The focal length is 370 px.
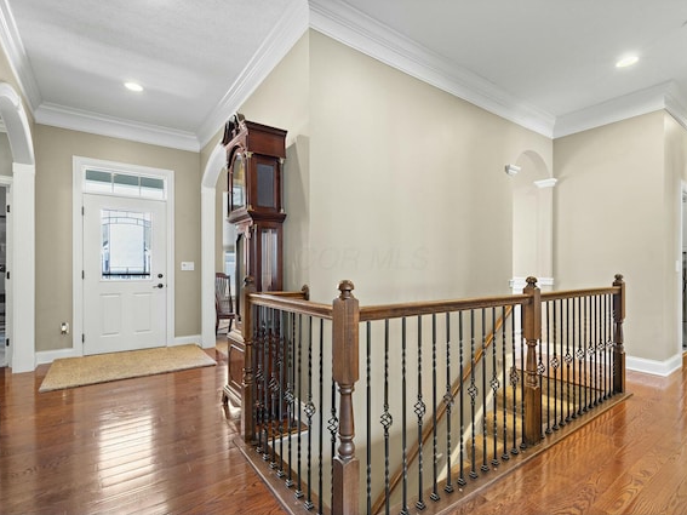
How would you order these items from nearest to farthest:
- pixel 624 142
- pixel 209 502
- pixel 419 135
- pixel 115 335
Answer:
pixel 209 502, pixel 419 135, pixel 624 142, pixel 115 335

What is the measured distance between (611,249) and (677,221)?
75 centimetres

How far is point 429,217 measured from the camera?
3.43m

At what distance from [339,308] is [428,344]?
80.2 inches

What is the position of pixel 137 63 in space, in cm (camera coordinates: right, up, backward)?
(-192, 181, -349)

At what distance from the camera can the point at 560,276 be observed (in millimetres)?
4711

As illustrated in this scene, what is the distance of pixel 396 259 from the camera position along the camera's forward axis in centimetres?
316

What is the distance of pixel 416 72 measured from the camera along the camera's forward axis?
10.9 feet

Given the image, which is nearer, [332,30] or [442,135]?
[332,30]

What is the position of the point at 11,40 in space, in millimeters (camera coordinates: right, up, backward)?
(-2671, 1747, -3022)

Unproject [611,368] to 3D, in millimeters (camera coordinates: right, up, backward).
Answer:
(2554, -1062, -3446)

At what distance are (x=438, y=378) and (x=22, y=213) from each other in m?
4.76

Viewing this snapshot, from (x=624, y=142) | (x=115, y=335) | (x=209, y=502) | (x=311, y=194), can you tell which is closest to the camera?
(x=209, y=502)

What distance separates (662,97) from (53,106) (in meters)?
6.83

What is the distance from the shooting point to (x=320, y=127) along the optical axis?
2.75m

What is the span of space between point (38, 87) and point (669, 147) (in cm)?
685

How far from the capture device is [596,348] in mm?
3062

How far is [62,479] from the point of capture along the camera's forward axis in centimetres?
209

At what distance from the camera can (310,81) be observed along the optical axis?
2709 millimetres

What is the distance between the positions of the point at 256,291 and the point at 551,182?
411cm

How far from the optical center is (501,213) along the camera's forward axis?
4102 millimetres

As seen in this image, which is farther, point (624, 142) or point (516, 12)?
point (624, 142)

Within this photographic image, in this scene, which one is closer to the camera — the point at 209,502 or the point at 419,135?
the point at 209,502
